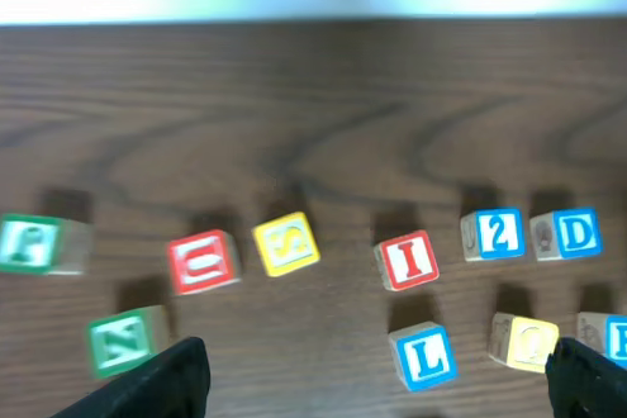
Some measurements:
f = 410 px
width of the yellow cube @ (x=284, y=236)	3.1cm.
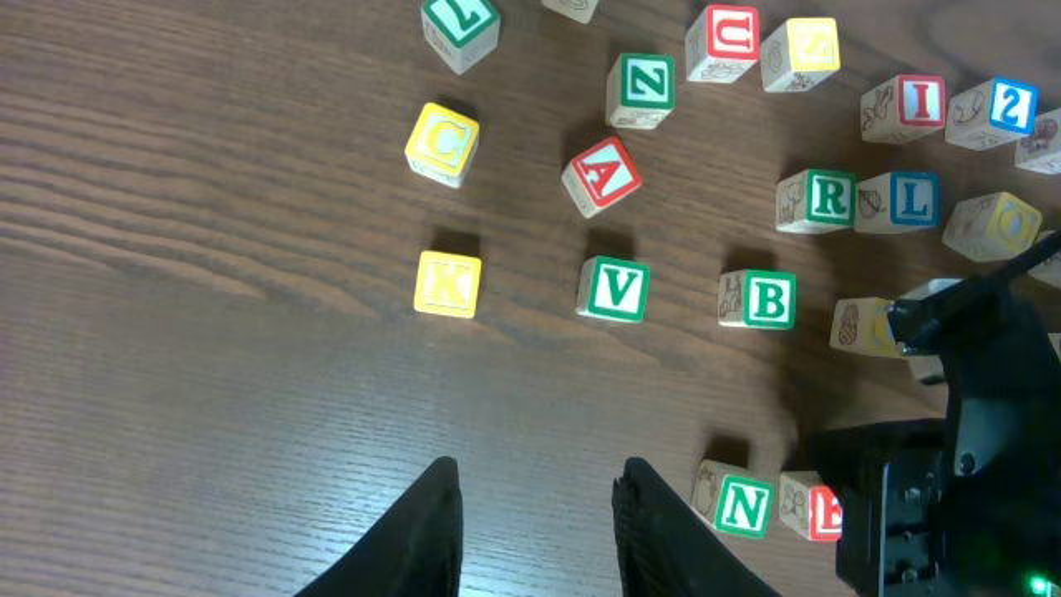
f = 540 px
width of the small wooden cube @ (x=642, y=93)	3.6cm.
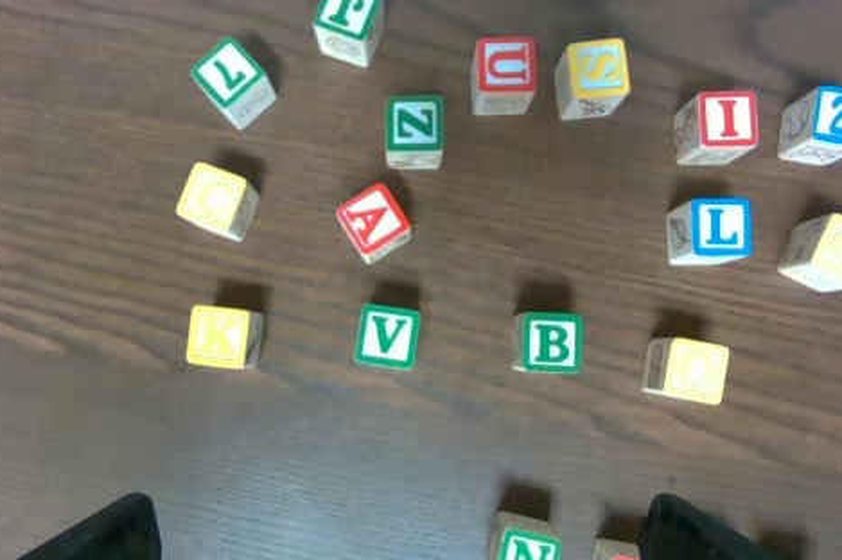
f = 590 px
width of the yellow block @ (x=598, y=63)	3.0cm.
